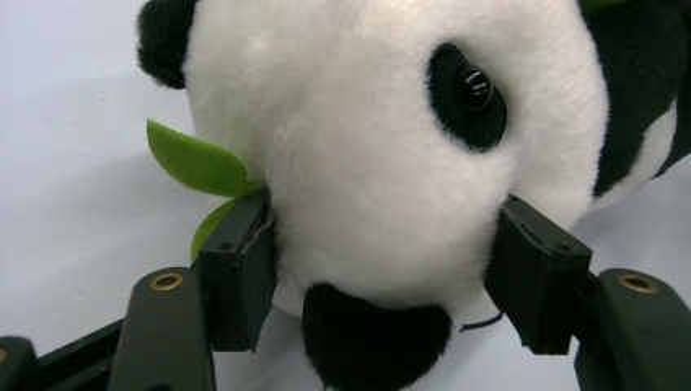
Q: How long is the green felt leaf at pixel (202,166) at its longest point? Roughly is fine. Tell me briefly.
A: 1 inch or so.
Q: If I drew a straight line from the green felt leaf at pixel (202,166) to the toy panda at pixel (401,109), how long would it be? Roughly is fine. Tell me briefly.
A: Roughly 2 inches in a straight line.
